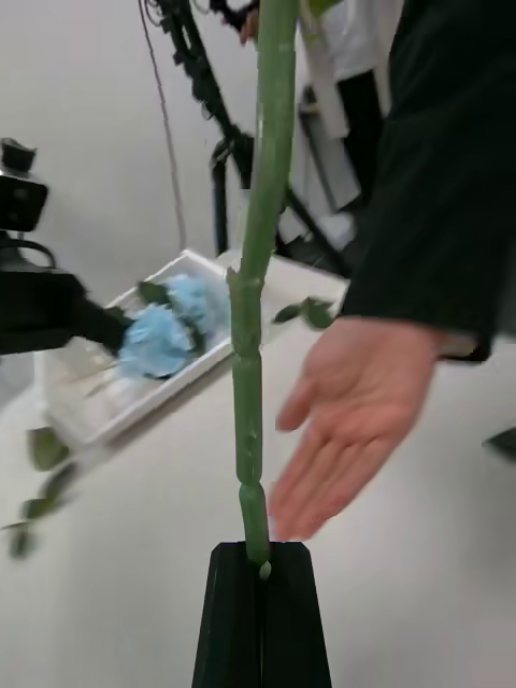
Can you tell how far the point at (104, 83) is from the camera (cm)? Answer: 171 cm.
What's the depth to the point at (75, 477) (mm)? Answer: 674 mm.
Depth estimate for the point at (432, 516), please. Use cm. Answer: 40 cm.
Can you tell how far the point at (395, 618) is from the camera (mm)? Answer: 348 mm.
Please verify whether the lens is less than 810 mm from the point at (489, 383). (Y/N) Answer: Y.
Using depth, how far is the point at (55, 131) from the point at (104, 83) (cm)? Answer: 28 cm.
